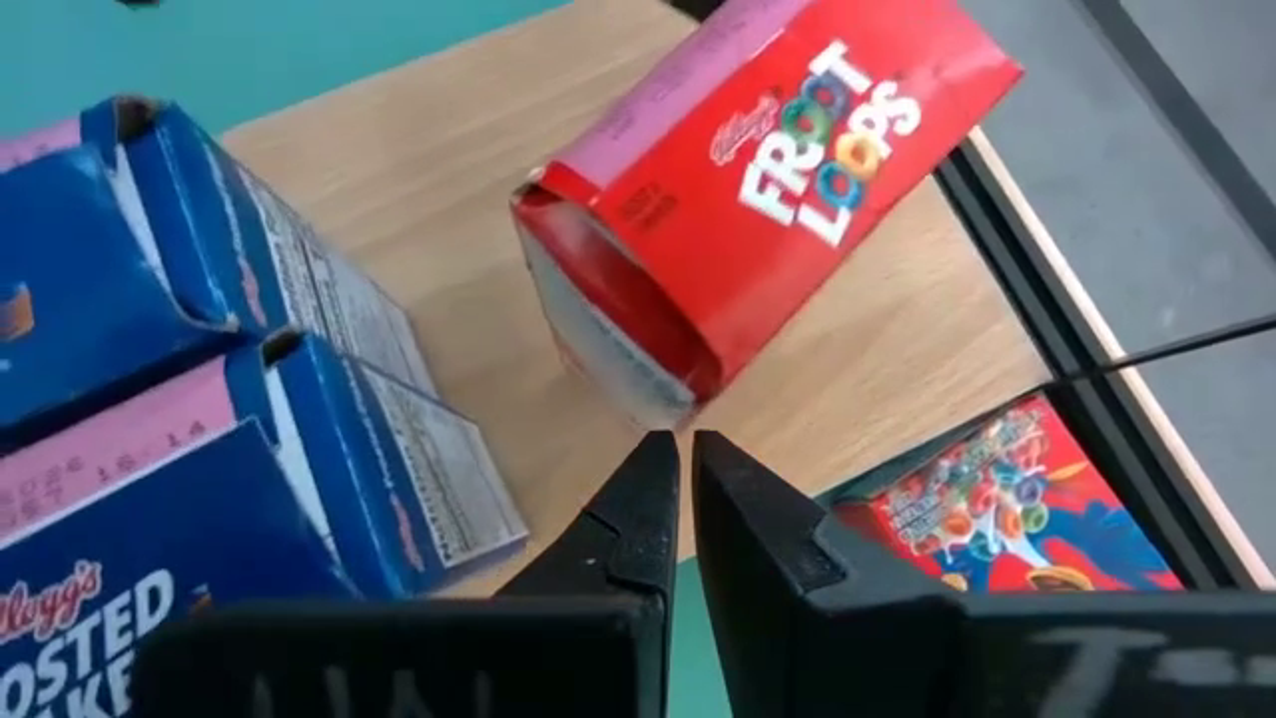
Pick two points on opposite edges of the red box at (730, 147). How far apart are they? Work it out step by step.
Actual size ~ 3.9 cm
Edges: (653, 70), (843, 261)
Size in pixels = sqrt((843 - 653)**2 + (261 - 70)**2) = 269 px
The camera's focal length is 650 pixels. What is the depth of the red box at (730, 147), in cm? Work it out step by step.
Depth = focal length * actual size / size in pixels = 650 * 3.9 / 269 = 9.4 cm
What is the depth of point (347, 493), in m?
0.08
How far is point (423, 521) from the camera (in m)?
0.10
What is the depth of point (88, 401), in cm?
8.2
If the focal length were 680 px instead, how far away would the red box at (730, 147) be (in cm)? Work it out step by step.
Depth = focal length * actual size / size in pixels = 680 * 3.9 / 269 = 9.9 cm
